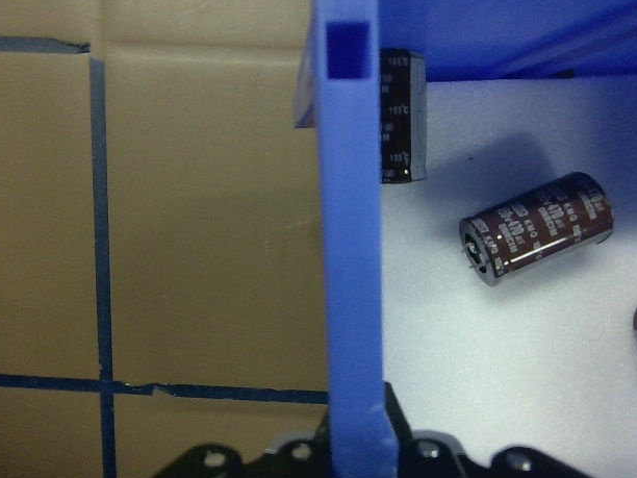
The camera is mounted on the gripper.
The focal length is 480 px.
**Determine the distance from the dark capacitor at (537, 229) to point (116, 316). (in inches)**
10.9

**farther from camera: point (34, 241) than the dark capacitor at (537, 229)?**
Yes

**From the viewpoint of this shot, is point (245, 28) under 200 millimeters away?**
No

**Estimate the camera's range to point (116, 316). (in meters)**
0.340

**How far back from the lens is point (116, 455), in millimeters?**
356

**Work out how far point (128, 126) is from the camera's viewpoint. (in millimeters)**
321

